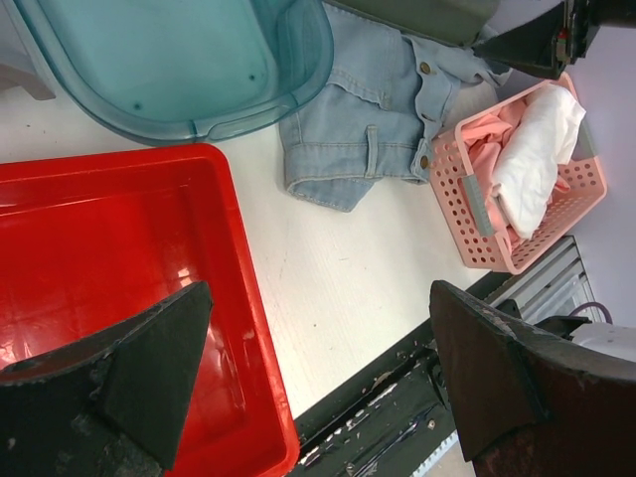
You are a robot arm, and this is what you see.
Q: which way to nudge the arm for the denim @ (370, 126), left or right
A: Right.
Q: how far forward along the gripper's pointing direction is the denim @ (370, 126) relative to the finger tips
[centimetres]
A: Roughly 30.3 cm.
